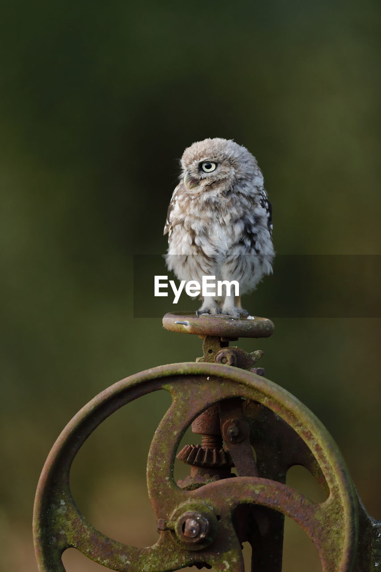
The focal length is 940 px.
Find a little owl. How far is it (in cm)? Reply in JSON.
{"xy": [221, 222], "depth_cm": 108.1}
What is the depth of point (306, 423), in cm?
80.7
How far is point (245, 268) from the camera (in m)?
1.11
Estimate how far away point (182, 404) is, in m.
0.83
